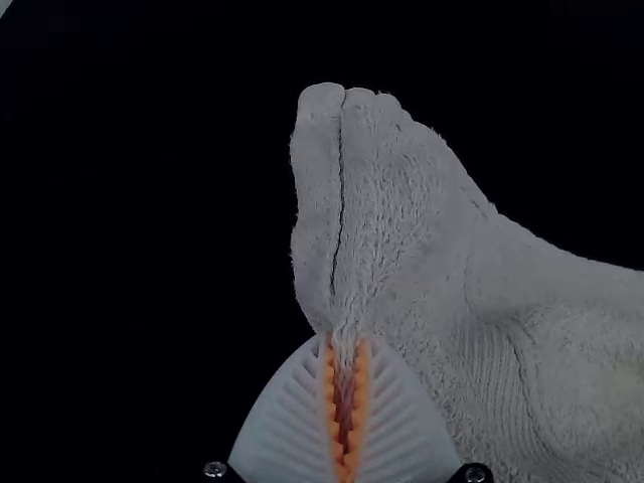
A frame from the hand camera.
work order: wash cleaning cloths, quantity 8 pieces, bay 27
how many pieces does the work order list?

it lists 8 pieces.

dist pixel (465,352) to the point near (132,221) (inches)? A rough figure will do. Just the number.

6

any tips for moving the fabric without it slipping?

keep a firm pinch on a bunched fold and lift it slowly so it doesn't slide out.

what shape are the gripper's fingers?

they're curved and taper toward the tips, a bit like fins.

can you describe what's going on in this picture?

a gripper with two pale, ribbed fingers and orange inner edges is pinching a light grey, fuzzy piece of fabric. the fabric is bunched up and folded, spreading out to the right. everything behind it is very dark, almost black.

